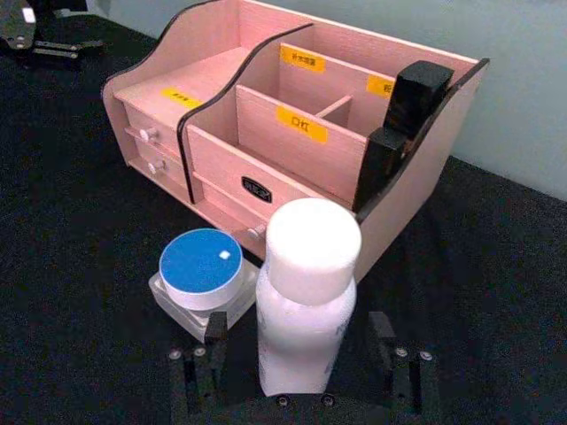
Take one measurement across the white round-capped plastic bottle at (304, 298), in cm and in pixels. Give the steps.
Actual size: about 4.1 cm
Edges: (256, 294), (354, 303)
Size in pixels = sqrt((354 - 256)^2 + (303 - 294)^2) = 98 px
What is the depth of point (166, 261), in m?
0.226
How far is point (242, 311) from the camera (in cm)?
25.1
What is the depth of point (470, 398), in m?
0.221
